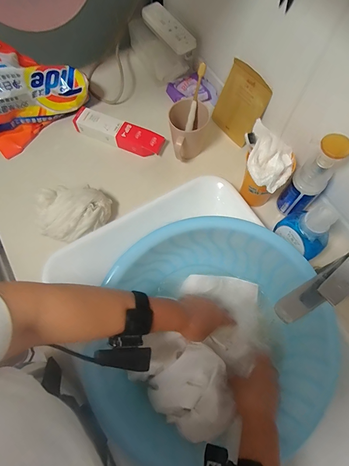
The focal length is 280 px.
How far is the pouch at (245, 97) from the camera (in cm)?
61.8
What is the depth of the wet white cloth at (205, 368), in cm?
47.9
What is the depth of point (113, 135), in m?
0.635
